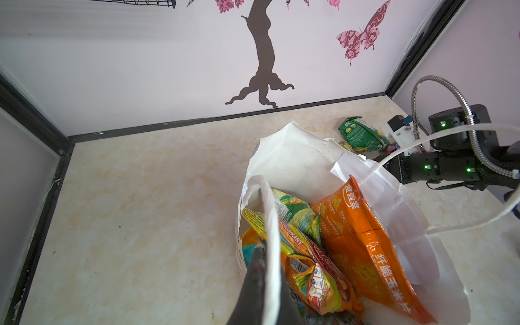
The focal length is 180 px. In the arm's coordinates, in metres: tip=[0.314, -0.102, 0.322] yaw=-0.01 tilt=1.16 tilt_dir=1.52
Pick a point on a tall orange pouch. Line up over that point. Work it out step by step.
Tall orange pouch: pixel (354, 253)
Spot straight below the gripper: (246, 300)
Gap right in the picture ~ 0.121 m
Gap up in the picture ~ 0.033 m
Picture right, in the arm's axes = (cos(yaw), sin(yaw)) = (cos(-0.01), sin(-0.01)) = (1.000, -0.010)
Picture up, in the arm's axes = (-sin(yaw), cos(yaw)) = (0.010, 1.000)
Move = gap right * picture right + gap up * picture up = 0.121 * (1.000, -0.010) + 0.033 * (0.010, 1.000) = (0.121, 0.032) m
Target = tip + move = (0.314, -0.102) + (0.121, 0.032) = (0.435, -0.070) m
Distance to move = sqrt(0.121**2 + 0.032**2) = 0.125 m
Already lined up (within 0.02 m)? 0.125 >= 0.02, so no
